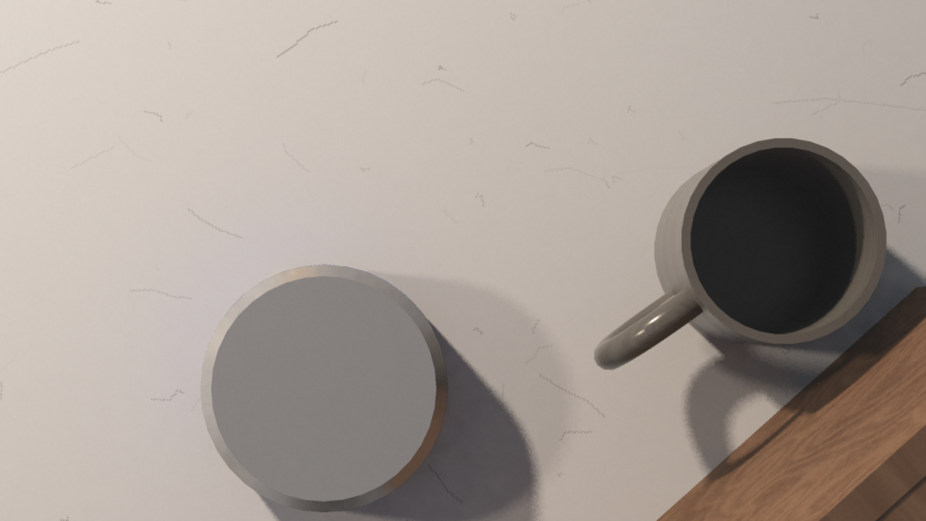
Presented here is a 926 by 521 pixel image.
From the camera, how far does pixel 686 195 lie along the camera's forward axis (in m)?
0.817

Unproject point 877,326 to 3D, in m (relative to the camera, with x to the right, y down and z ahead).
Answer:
(0.146, 0.023, 0.877)

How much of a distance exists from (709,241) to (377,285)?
0.122 m

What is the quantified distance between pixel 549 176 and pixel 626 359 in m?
0.099

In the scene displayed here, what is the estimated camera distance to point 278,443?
2.779ft

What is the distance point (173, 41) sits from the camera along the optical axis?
886 millimetres

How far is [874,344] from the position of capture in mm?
842

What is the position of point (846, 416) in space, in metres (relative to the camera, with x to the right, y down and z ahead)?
(0.117, 0.048, 0.756)

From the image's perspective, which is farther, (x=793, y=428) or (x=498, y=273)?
(x=498, y=273)

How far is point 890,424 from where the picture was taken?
685 millimetres

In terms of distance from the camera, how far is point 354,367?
0.848m

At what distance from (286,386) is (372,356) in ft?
0.102

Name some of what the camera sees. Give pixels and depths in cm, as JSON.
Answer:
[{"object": "can", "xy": [324, 388], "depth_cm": 84.8}]

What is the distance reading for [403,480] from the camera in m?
0.850

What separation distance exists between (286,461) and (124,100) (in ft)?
0.475

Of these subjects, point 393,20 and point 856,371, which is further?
point 393,20

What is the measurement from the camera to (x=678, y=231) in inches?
31.68
